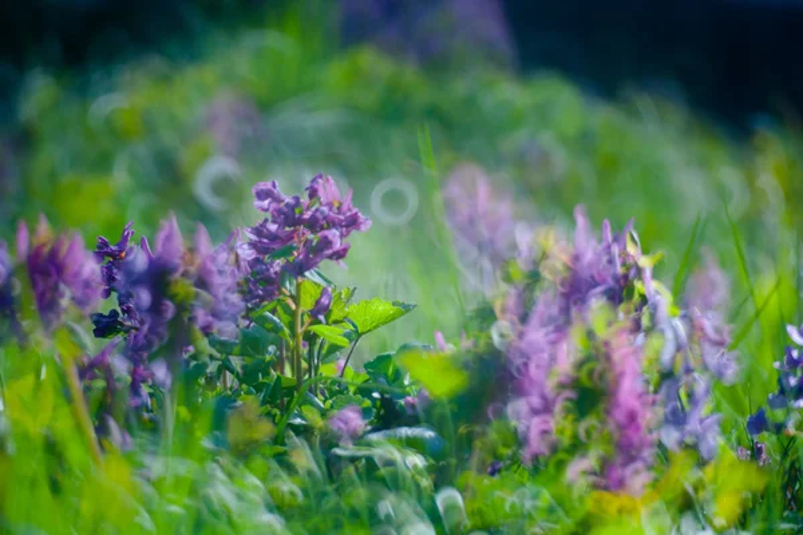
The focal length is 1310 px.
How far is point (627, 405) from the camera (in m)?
0.516
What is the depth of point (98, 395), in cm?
58.2
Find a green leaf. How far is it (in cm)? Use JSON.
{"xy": [434, 372], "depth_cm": 53.4}
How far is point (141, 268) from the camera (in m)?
0.542
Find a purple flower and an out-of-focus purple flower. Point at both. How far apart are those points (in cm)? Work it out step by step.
Purple flower: at (141, 298), depth ≈ 54.1 cm
Out-of-focus purple flower: at (537, 380), depth ≈ 53.5 cm
Offset in the image plane ≈ 16.6 cm
Depth offset = 54.1 - 53.5 = 0.6 cm
Straight-line distance = √(offset in the image plane² + depth offset²) = √(16.6² + 0.6²) = 16.6 cm
